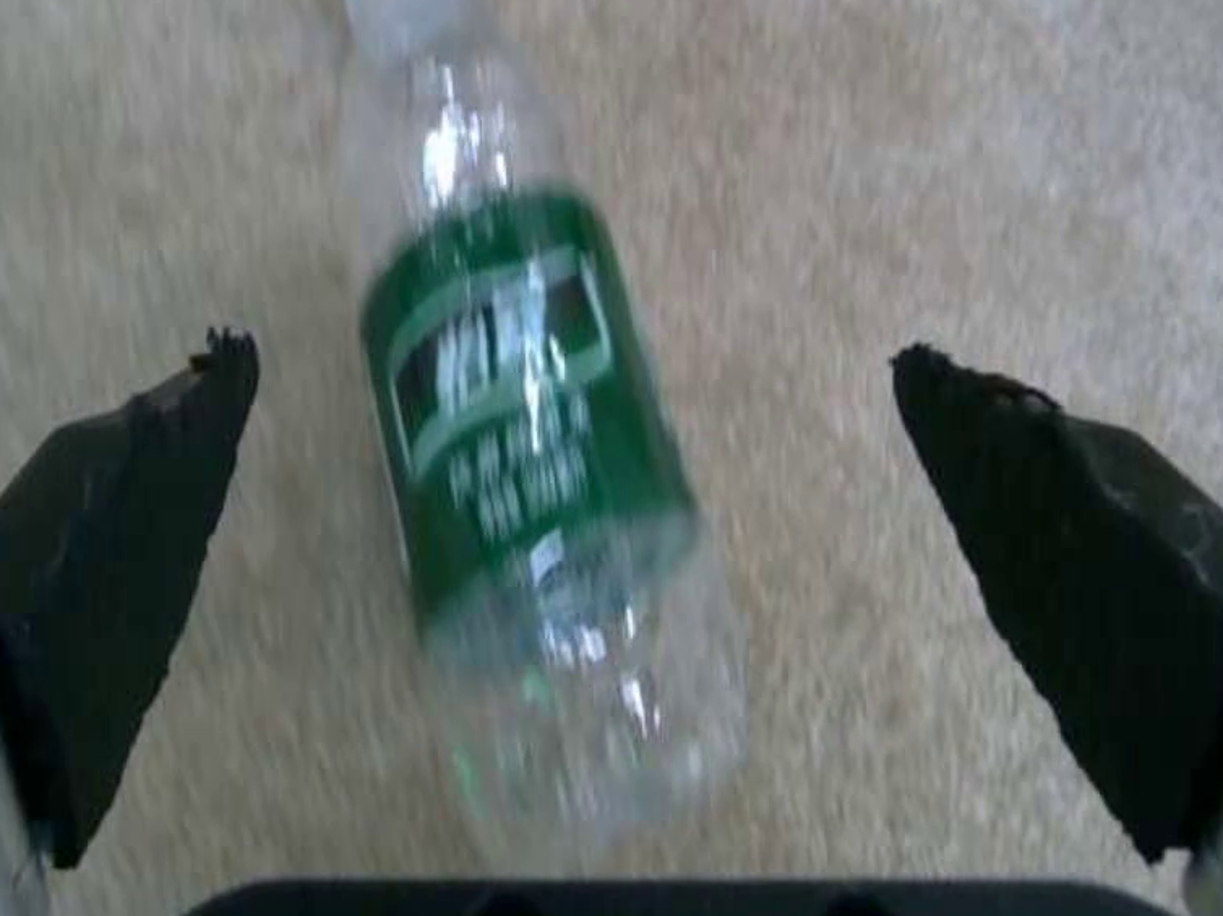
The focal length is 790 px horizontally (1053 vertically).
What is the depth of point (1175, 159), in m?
0.34
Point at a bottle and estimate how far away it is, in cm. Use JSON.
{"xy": [578, 623], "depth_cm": 13.1}
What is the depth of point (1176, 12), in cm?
38.5
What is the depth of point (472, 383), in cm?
13.8
